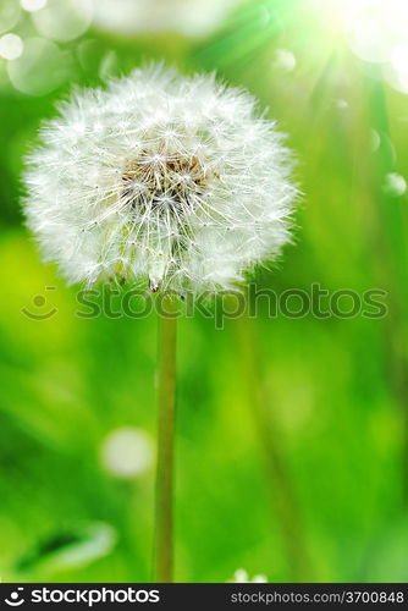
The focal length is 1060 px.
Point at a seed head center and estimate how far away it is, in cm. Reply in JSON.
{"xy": [163, 183], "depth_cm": 18.3}
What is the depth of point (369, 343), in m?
0.260
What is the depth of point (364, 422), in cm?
25.6
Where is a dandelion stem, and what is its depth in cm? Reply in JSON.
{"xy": [165, 442], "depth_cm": 17.6}
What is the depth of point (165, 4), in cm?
23.6
